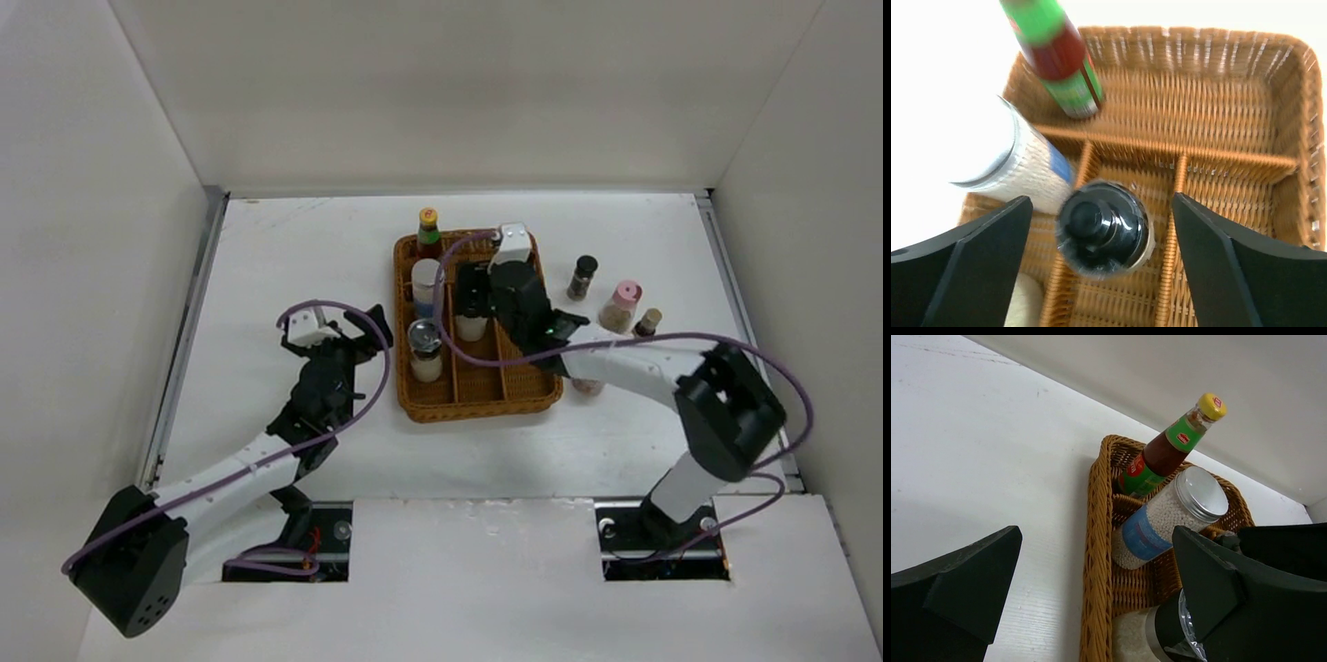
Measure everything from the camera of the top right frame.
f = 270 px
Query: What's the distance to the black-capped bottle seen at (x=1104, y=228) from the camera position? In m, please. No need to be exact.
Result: 0.14 m.
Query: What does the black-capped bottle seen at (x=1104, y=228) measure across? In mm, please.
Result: 57 mm.
